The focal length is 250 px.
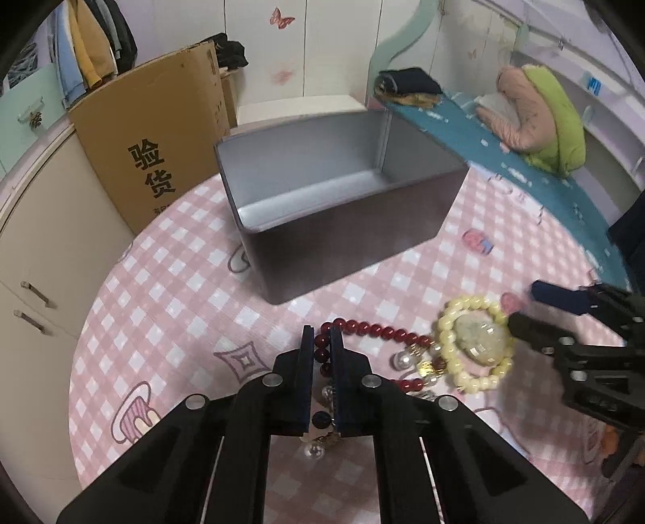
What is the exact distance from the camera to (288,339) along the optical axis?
0.141 metres

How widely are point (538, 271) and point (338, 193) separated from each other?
0.676 ft

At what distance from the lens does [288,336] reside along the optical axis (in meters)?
0.143

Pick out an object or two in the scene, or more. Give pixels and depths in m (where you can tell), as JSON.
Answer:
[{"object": "empty grey tin", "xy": [323, 194], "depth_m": 0.209}, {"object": "pink checked desk", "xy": [169, 323], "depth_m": 0.143}, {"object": "red bead bracelet", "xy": [375, 331]}]

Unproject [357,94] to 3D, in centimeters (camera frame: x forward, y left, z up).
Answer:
(122.4, -20.0, 105.9)

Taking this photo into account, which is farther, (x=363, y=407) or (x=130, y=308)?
(x=130, y=308)

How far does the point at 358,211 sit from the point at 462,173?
8.0 centimetres

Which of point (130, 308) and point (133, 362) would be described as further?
point (130, 308)

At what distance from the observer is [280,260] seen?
118mm

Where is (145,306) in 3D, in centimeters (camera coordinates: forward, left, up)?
(14.7, 13.1, -2.7)

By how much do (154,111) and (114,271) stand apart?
0.592 m

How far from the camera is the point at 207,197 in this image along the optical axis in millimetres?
208

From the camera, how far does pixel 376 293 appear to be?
0.523 feet

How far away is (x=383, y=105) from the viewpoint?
1.103m

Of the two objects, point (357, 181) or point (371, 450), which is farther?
point (357, 181)

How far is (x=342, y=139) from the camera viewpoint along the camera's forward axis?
7.22 inches

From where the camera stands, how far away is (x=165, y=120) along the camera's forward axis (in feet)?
1.625

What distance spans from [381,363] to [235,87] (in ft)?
4.750
